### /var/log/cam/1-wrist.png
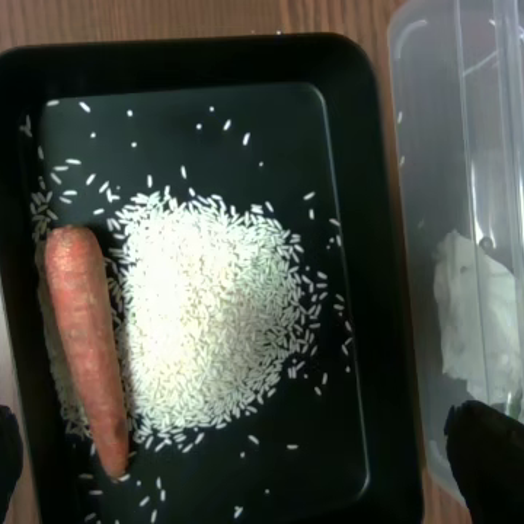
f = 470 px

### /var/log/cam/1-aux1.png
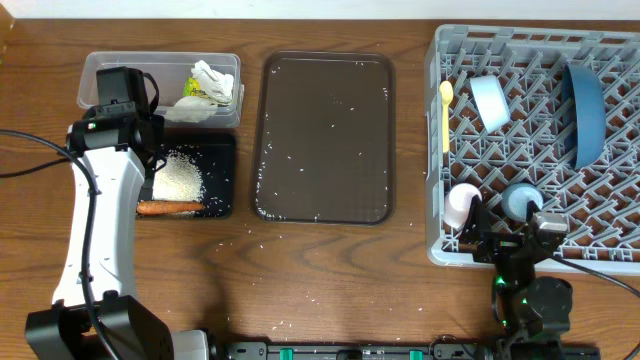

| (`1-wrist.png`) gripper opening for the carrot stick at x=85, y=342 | 0.023 m |
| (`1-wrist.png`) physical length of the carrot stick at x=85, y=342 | 0.126 m |
